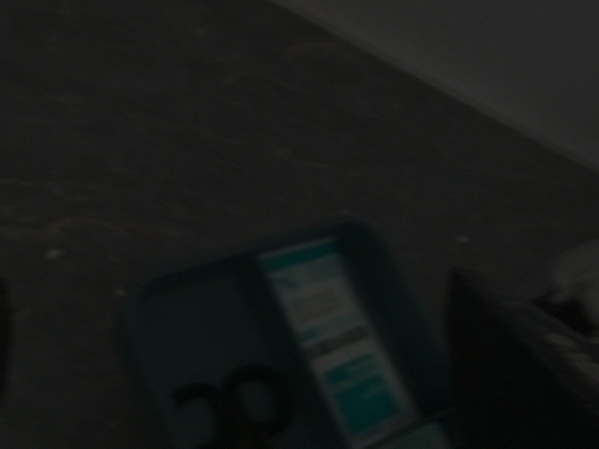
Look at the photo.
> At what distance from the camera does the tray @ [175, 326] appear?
Its depth is about 39.5 cm.
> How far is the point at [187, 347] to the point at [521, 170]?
46.4 cm or so.
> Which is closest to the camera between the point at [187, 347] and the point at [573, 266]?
Looks like the point at [573, 266].
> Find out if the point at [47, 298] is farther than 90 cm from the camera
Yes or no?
No
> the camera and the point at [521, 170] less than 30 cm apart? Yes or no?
No
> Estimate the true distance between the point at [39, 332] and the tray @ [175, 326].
Looks like 15.6 cm.
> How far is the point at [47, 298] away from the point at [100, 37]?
I get 22.3 cm.
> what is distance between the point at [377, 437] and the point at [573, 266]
Around 16.7 cm, point to point.
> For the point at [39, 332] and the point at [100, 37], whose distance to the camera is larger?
I'd go with the point at [100, 37].
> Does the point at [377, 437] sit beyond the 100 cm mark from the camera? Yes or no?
No
